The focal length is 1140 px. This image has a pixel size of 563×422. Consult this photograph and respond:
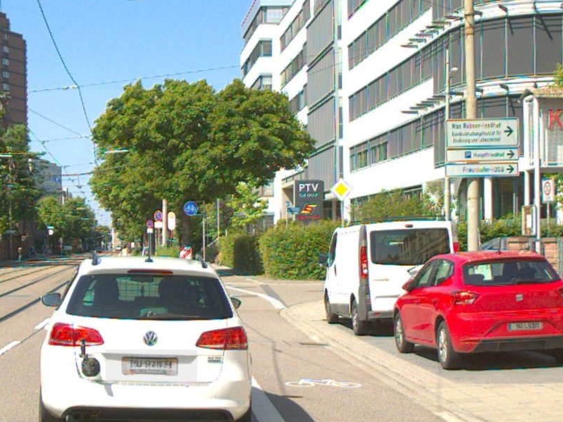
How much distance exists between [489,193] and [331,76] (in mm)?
27941

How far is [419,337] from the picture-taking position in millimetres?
16672

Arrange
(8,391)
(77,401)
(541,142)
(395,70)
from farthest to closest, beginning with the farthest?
(395,70), (541,142), (8,391), (77,401)

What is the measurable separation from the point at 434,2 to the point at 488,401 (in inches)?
1732

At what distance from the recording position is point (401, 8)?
59.7m

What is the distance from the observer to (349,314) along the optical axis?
71.1ft

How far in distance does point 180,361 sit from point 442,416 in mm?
3616

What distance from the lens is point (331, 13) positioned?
76.5 meters

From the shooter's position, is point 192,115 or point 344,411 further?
point 192,115

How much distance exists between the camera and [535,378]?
1299 cm

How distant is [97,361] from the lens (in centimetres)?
806

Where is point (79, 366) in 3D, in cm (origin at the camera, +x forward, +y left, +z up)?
(811, 145, -107)

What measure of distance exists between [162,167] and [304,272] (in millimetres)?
11046

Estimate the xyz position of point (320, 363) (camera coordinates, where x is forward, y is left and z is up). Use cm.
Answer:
(1549, -52, -197)

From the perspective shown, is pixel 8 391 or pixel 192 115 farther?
pixel 192 115

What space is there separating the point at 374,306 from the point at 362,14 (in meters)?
49.7

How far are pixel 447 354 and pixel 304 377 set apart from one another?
2.65 m

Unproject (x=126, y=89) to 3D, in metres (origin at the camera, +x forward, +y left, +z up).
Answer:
(55.20, 7.56, 5.68)

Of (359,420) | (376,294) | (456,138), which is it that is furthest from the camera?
(456,138)

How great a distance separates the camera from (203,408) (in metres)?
8.08

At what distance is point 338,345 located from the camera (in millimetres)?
18815

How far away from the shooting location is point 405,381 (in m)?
13.7

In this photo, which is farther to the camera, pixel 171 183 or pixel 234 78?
pixel 234 78
